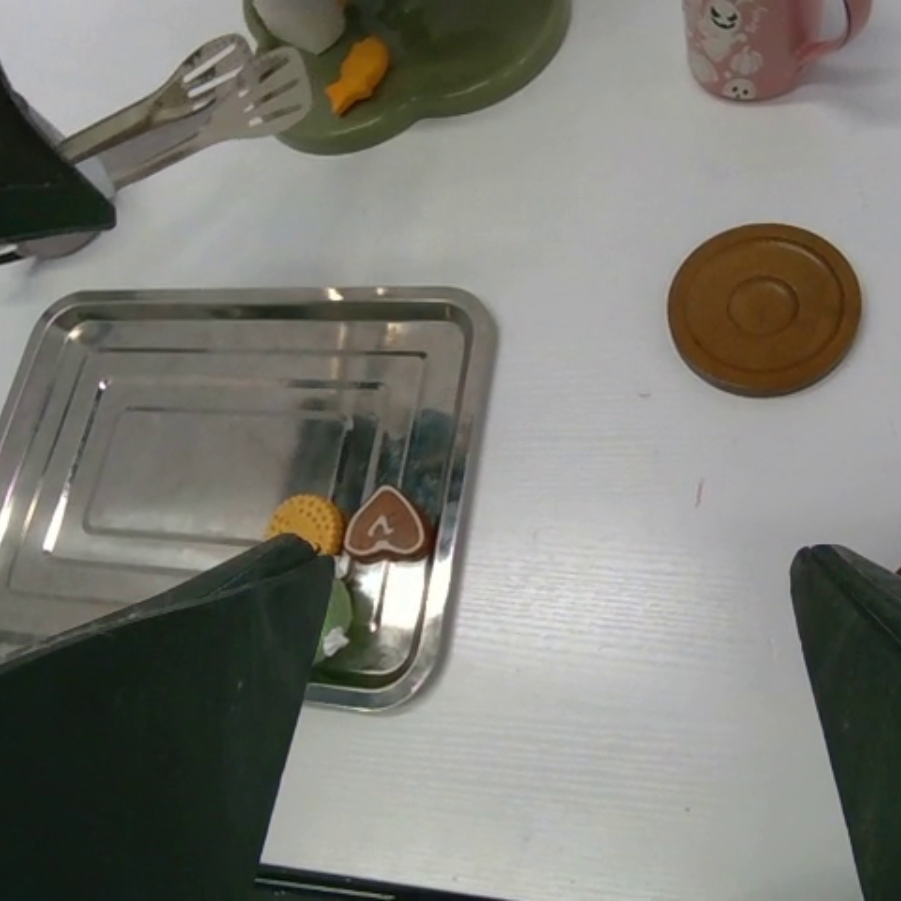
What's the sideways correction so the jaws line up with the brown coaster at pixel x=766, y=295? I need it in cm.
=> Approximately 11.5 centimeters to the right.
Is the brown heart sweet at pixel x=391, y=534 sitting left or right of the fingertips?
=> Easy: left.
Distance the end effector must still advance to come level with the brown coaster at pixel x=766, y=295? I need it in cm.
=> 28.6 centimeters.
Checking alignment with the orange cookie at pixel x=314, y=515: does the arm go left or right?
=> Should be left.
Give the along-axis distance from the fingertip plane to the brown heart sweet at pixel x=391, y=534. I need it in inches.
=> 7.0 inches ahead.
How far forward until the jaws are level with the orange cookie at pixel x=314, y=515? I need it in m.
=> I'd say 0.192 meters.
